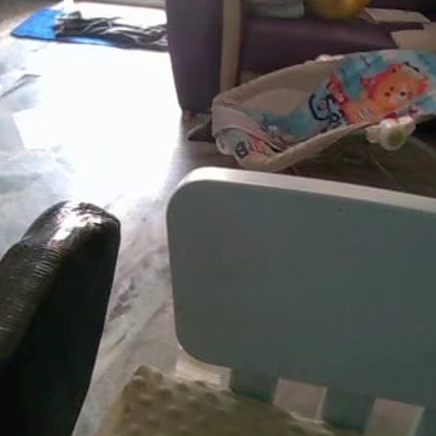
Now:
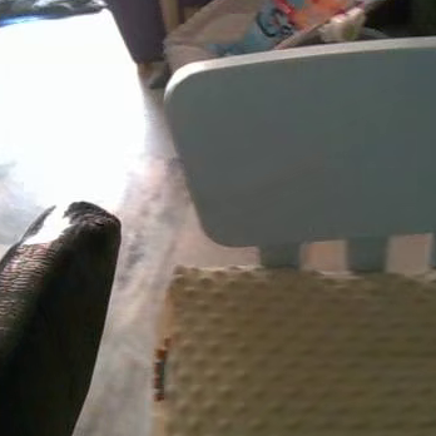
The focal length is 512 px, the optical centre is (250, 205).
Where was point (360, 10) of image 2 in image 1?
[411, 120]
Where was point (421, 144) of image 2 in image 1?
[432, 315]
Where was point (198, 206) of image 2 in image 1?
[176, 309]
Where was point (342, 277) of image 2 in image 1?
[314, 429]
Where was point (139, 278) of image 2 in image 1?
[119, 333]
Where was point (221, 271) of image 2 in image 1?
[185, 384]
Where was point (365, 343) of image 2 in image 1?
out of view
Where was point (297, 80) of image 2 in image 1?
[312, 217]
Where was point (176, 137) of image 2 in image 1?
[171, 238]
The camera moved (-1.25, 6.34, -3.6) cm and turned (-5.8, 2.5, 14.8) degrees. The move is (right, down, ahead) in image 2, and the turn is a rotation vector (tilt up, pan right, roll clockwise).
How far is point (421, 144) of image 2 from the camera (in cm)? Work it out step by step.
Match in image 1: (432, 315)
Lens distortion: small
With the camera's turn undone = (432, 315) rotated by (5.8, -2.5, -14.8) degrees = (420, 215)
Disparity in y = 215 − 144 = 71 px
Pixels from centre = 215 − 205 = 10 px
Depth = (focal length × move down − pixels from centre × move ahead) / disparity = (512 × 6.34 − 10 × (-3.6)) / 71 = (3246.08 − (-36)) / 71 = 3282.08 / 71 = 46.2 cm
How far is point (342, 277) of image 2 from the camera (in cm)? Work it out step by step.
Match in image 1: (314, 429)
Lens distortion: small
With the camera's turn undone = (314, 429) rotated by (5.8, -2.5, -14.8) degrees = (336, 349)
Disparity in y = 349 − 277 = 72 px
Pixels from centre = 349 − 205 = 144 px
Depth = (focal length × move down − pixels from centre × move ahead) / disparity = (512 × 6.34 − 144 × (-3.6)) / 72 = (3246.08 − (-518.4)) / 72 = 3764.48 / 72 = 52.3 cm
